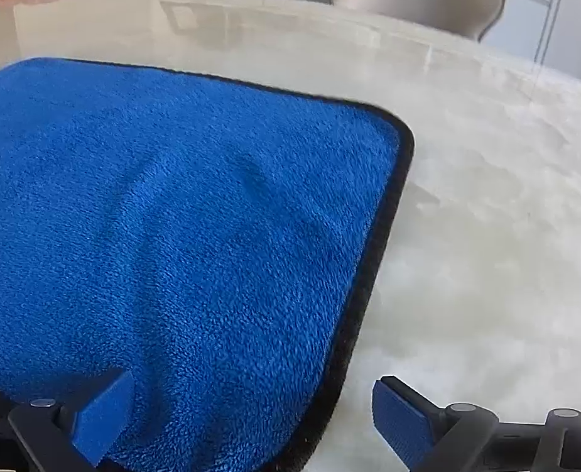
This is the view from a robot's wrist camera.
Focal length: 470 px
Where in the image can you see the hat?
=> I can't spot any hat.
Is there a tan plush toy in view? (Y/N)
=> N.
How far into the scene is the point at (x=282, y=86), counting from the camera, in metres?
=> Estimated at 0.363 meters.
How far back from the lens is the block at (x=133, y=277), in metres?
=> I can't tell, because I don't see any block.
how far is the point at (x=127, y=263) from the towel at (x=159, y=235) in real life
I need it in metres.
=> Roughly 0.022 meters.
